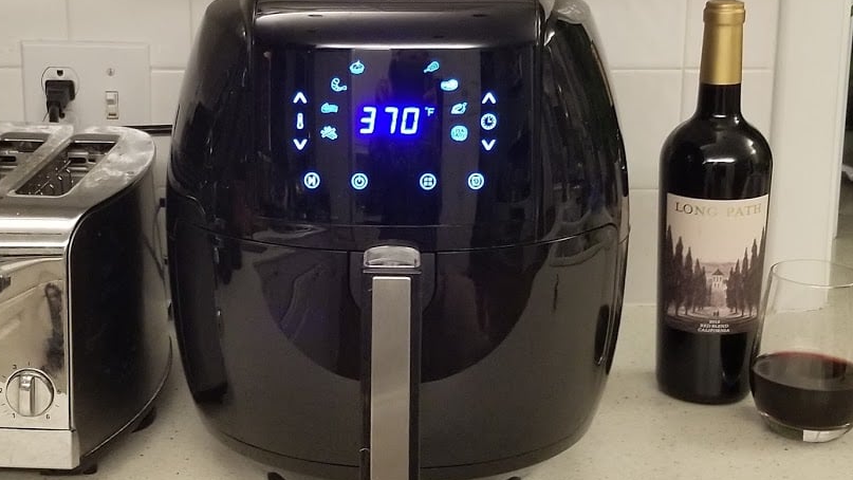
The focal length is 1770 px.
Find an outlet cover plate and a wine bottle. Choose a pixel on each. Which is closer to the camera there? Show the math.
Outlet cover plate: at (91, 80), depth ≈ 155.8 cm
Wine bottle: at (710, 228), depth ≈ 134.2 cm
Comparison: 134.2 < 155.8
Closer: wine bottle
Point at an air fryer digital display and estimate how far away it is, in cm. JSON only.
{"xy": [394, 130], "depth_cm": 113.0}
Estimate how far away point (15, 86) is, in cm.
157.0
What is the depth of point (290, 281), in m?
1.17
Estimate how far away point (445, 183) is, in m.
1.13
